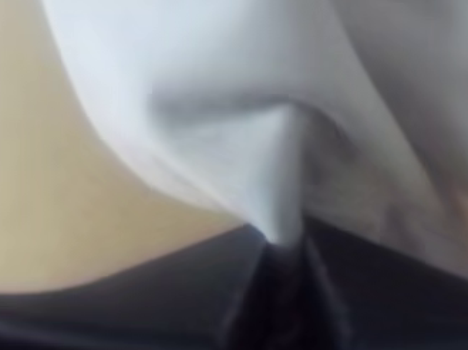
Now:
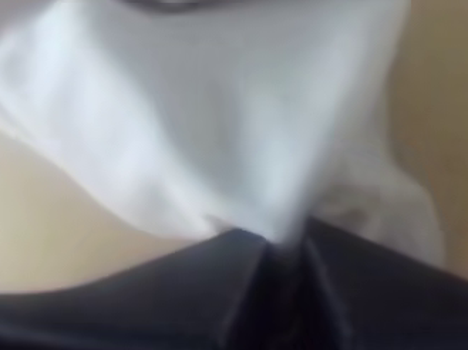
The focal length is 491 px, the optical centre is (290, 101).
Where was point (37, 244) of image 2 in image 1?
[22, 199]
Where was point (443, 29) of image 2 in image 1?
out of view
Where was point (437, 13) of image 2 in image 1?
out of view
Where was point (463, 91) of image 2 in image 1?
out of view
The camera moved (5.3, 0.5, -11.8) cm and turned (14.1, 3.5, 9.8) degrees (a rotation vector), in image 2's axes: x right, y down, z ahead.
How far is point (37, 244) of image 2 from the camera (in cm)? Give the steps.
Same point in image 1: (22, 199)
Lens distortion: too large to triangulate
Depth by eye ≈ 25.6 cm
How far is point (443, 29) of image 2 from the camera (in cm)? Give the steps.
Same point in image 1: out of view, so can't triangulate
Depth by eye ≈ 29.7 cm
